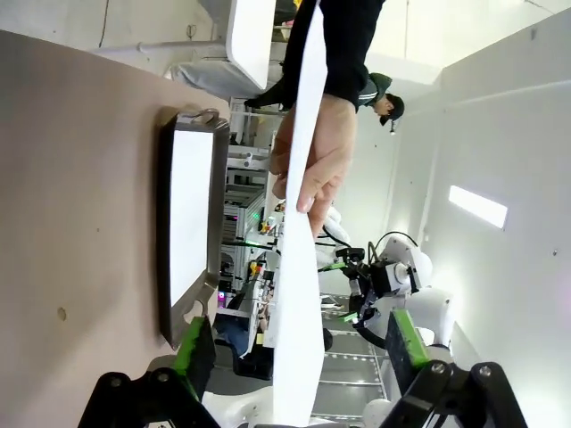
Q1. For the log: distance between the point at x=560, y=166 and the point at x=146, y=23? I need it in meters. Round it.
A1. I'd say 2.87 m.

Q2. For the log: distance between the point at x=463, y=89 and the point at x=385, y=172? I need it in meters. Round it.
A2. I'd say 2.01 m.

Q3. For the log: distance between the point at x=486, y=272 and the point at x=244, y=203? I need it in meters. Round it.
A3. I'd say 2.10 m.

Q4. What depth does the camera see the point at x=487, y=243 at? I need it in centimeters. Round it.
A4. Looks like 241 cm.

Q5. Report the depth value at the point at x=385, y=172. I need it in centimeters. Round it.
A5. Estimated at 478 cm.

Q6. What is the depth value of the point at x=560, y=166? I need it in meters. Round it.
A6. It's about 1.57 m away.

